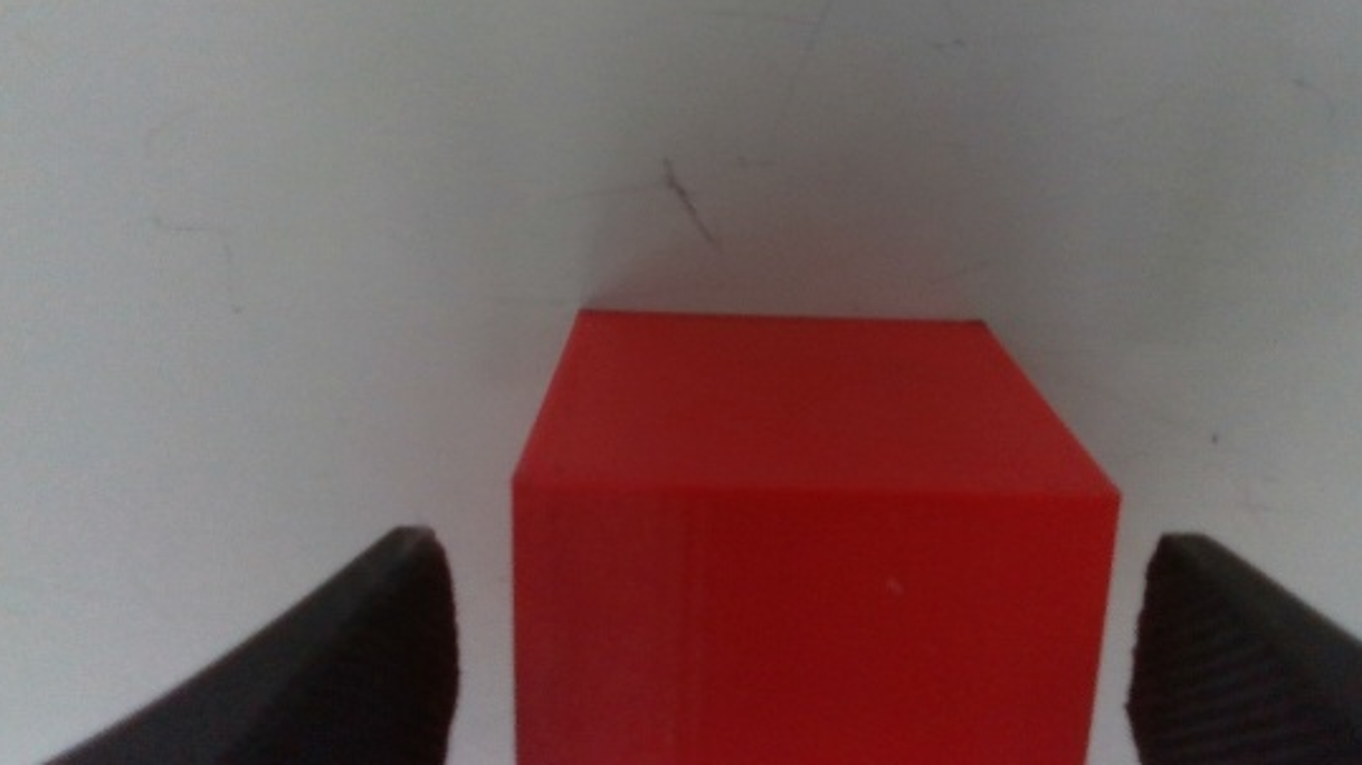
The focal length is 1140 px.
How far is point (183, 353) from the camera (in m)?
0.14
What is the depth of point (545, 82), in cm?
13.4
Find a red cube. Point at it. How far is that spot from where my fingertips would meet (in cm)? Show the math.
Where the fingertips would meet: at (790, 623), depth ≈ 11.9 cm
Red cube: at (818, 502), depth ≈ 9.5 cm
Forward = object depth − fingertip depth = 9.5 − 11.9 = -2.4 cm
Right of the fingertips ≈ 0.1 cm
Down from the fingertips ≈ -1.6 cm
Straight-line distance = √(forward² + right² + down²) = √((-2.4)² + 0.1² + (-1.6)²) = 2.9 cm
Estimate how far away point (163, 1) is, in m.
0.13
